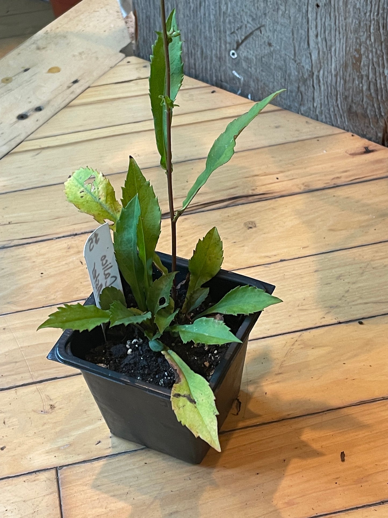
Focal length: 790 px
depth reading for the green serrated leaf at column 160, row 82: 39.7 cm
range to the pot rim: 41.0 cm
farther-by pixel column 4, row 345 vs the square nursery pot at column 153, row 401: 12.2 cm
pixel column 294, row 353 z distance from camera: 53.7 cm
